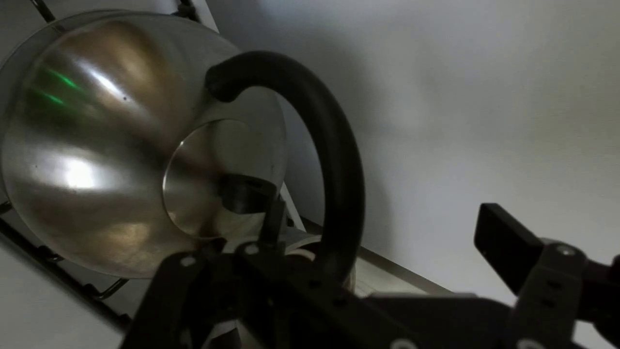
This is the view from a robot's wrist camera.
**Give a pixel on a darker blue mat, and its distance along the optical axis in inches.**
This photo doesn't show any darker blue mat.

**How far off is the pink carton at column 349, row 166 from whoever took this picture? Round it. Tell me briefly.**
I don't see the pink carton anywhere in the frame.

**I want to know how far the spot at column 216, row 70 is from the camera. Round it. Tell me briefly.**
Somewhere near 8 inches.

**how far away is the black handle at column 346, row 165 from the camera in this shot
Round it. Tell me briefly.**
It's 6 inches away.

